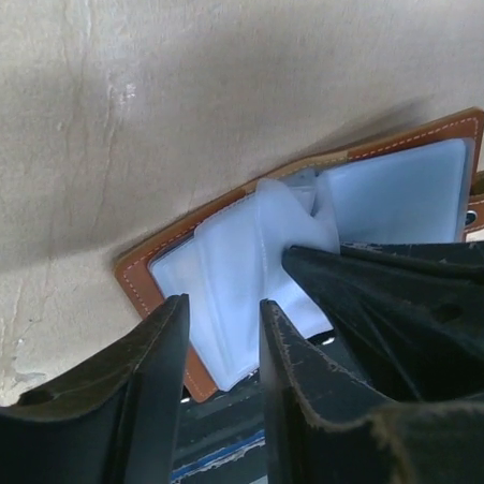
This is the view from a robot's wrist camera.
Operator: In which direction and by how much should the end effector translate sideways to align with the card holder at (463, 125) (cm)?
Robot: Right 9.8 cm
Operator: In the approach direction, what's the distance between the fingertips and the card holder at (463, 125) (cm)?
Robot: 7.9 cm
